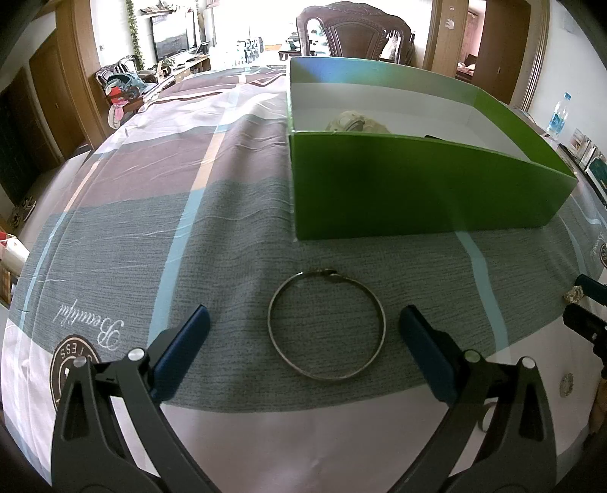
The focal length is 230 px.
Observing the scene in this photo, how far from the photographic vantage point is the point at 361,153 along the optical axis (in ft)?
0.306

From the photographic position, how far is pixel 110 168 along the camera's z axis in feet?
0.683

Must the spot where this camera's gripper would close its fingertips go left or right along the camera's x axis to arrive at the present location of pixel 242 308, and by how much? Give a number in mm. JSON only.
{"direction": "left", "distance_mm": 32}

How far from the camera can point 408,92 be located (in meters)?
0.233

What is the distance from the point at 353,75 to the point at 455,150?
0.202 metres

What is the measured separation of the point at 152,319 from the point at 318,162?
124 mm

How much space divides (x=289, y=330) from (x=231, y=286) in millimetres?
40

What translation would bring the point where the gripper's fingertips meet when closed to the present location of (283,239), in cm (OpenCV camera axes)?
(-1.2, -3.5, 1.1)

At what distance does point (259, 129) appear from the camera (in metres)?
0.228

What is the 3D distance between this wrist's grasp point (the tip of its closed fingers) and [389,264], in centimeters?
5.5

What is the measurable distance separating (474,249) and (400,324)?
8.8 cm

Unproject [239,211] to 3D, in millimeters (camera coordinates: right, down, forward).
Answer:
(-44, -20, 156)

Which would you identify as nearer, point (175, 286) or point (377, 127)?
point (175, 286)

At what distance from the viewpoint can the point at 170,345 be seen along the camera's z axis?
0.071 metres

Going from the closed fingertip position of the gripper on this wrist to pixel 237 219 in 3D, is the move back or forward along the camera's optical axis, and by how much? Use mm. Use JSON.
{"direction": "forward", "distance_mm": 21}

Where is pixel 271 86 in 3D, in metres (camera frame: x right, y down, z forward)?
(-0.053, -0.255, 0.324)

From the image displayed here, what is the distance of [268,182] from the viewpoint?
17.4 centimetres

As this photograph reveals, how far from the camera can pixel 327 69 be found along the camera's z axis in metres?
0.216

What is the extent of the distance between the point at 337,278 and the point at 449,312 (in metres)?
0.071

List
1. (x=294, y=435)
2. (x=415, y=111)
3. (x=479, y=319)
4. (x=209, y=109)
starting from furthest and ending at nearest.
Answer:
1. (x=209, y=109)
2. (x=415, y=111)
3. (x=479, y=319)
4. (x=294, y=435)

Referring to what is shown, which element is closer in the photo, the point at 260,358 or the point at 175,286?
the point at 260,358

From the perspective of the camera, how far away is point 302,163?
97mm

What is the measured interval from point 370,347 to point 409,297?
37mm

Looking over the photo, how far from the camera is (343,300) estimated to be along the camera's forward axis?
0.119 m

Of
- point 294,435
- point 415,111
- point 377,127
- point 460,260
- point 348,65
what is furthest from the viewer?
point 415,111

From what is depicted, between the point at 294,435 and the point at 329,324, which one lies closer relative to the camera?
the point at 294,435

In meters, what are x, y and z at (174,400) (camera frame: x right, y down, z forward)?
(-0.065, 0.081, 0.084)
